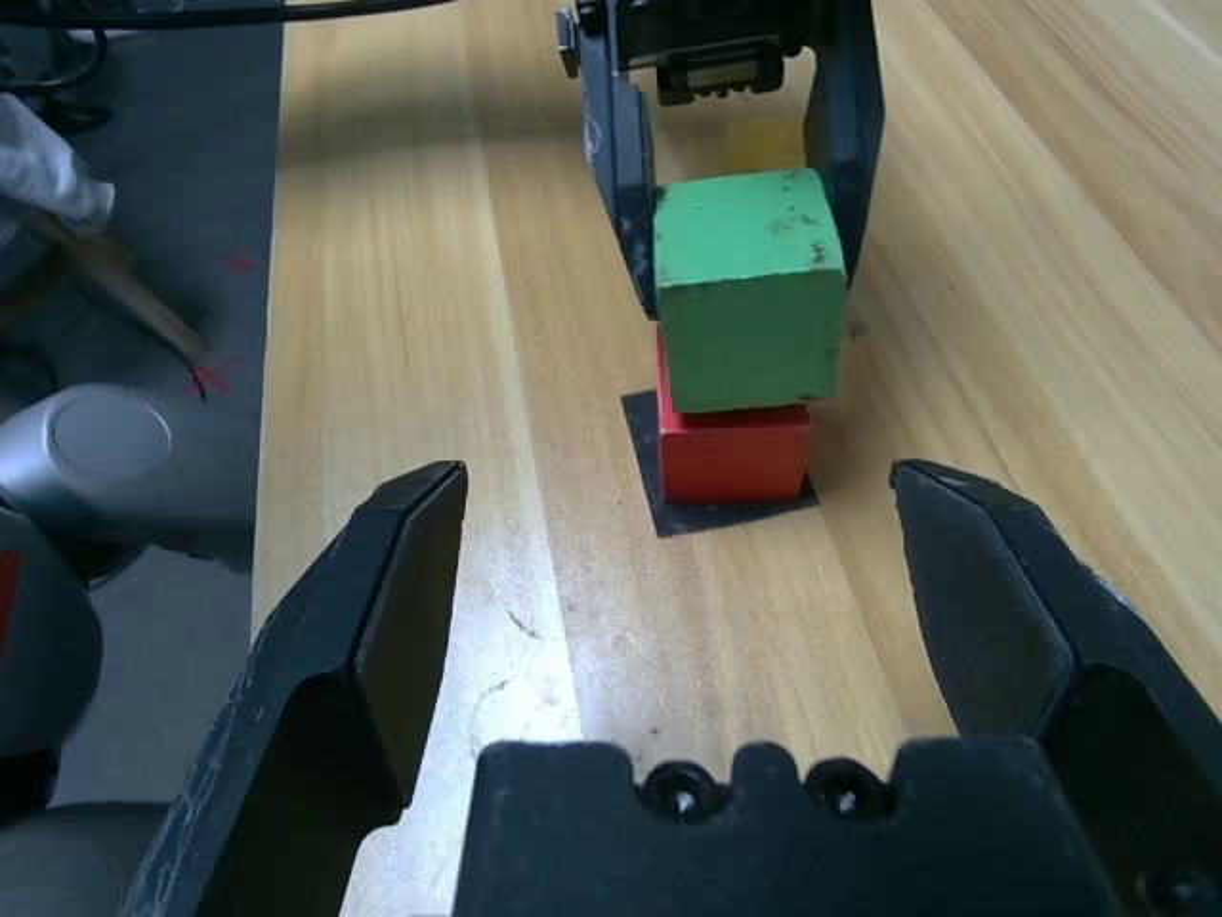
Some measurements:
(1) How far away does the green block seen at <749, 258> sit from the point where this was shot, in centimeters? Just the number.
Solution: 16.1
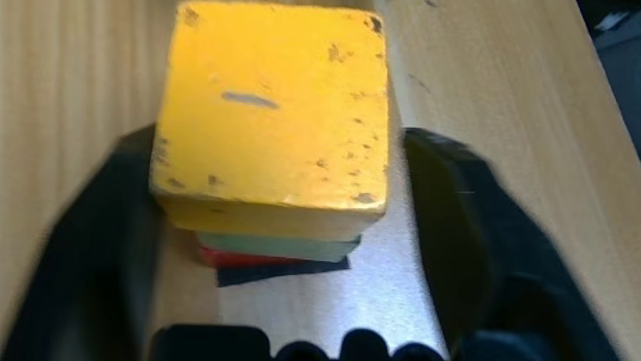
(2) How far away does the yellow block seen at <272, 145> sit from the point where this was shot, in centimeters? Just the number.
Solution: 9.5
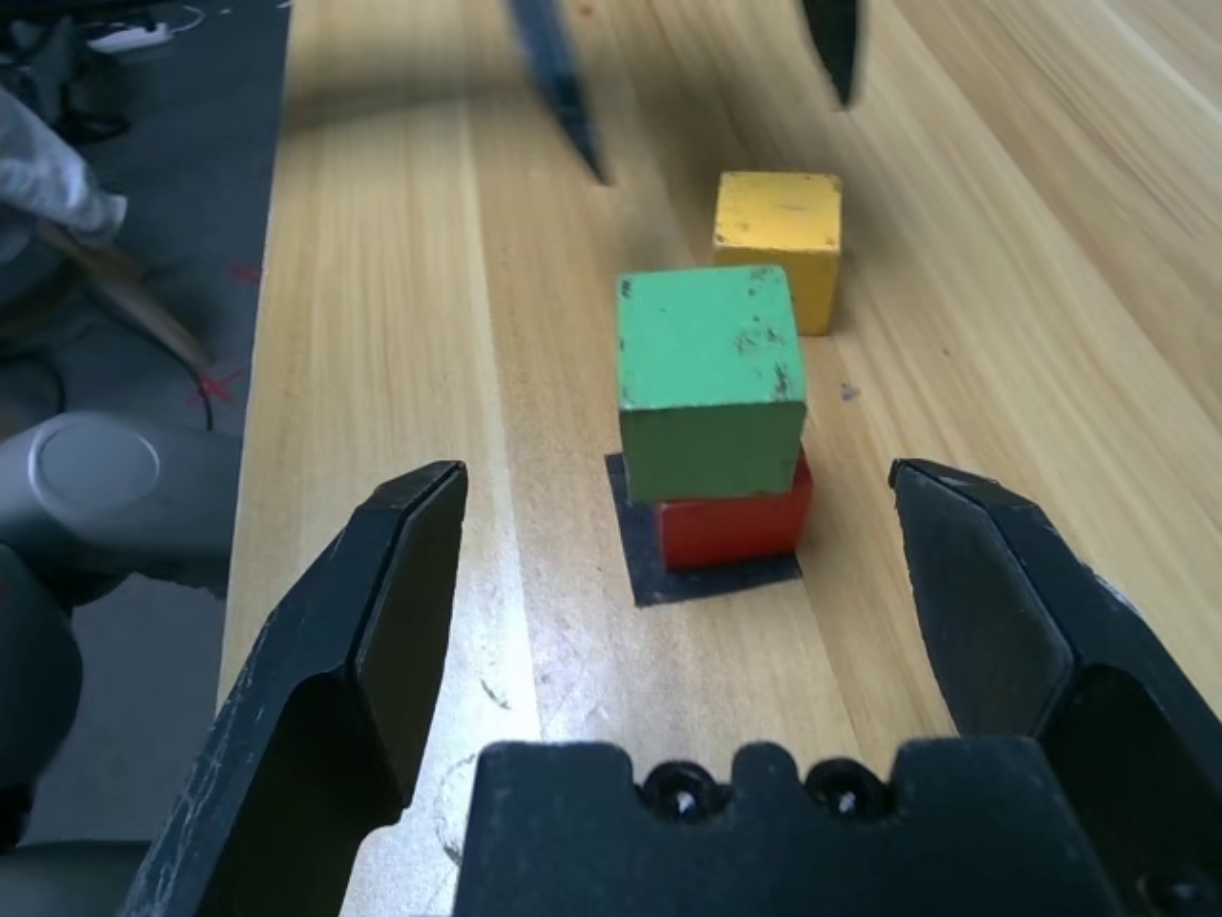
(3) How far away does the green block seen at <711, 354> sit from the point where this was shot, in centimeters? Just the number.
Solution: 16.3
